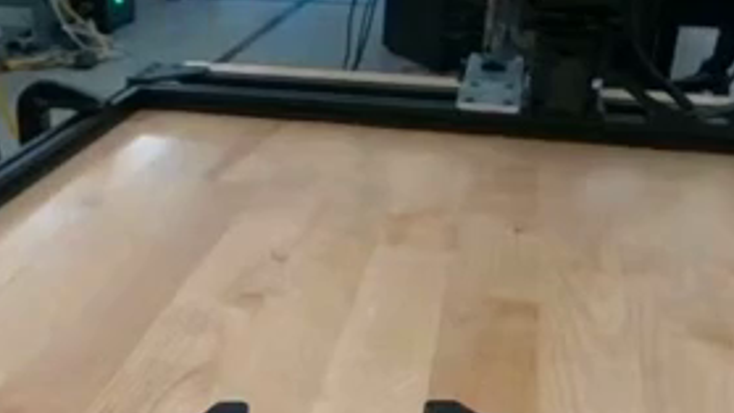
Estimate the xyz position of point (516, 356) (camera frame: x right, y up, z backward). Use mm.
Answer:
(70, -72, -412)

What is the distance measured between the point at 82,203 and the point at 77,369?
0.675 feet

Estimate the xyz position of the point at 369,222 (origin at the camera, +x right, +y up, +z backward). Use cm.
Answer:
(0.0, -1.1, -55.4)

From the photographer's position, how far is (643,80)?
74.1cm

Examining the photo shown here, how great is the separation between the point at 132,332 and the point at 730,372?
0.284m

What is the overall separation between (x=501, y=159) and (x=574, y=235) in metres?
0.141

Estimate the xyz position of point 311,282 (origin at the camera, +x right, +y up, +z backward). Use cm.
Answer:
(-3.2, -4.3, -47.2)

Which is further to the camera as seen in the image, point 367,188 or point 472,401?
point 367,188

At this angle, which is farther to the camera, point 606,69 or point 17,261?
point 606,69

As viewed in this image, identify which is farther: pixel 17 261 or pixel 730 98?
pixel 730 98

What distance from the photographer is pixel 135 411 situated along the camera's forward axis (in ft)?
1.153

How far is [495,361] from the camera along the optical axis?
0.406 metres

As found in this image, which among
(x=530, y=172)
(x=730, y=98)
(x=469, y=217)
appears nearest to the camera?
(x=469, y=217)

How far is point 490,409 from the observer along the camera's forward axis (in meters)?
0.371

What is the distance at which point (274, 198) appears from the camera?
0.585 m

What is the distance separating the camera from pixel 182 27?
5120 mm

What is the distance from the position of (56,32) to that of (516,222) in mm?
4588

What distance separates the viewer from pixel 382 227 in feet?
1.790

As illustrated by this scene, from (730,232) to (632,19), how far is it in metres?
0.209

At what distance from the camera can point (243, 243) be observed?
515mm

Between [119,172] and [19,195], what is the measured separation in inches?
3.00

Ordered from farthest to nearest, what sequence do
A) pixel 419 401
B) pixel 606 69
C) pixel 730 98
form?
pixel 730 98, pixel 606 69, pixel 419 401

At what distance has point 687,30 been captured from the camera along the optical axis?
3.800 ft
